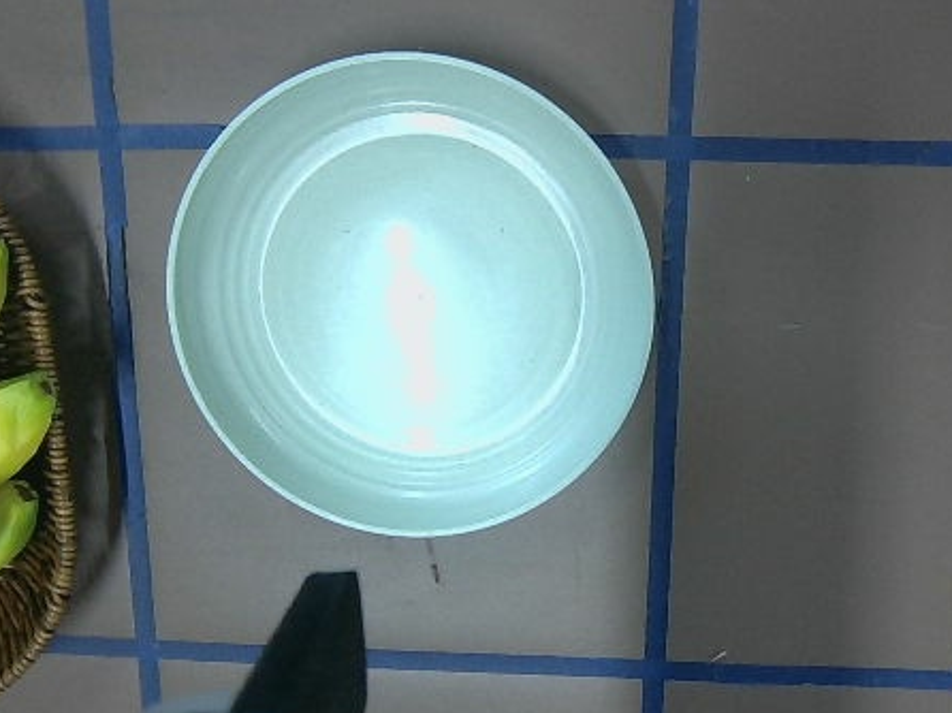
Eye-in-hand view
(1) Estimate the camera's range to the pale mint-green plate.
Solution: 42.1 cm
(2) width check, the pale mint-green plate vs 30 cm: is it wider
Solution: no
